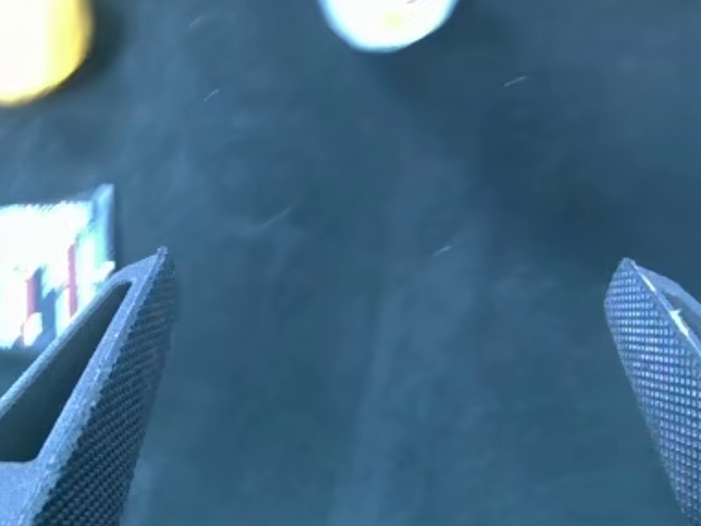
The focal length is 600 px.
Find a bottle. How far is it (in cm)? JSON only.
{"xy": [385, 4], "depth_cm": 22.4}
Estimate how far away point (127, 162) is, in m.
0.264
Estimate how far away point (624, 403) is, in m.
0.217
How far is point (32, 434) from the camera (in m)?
0.085
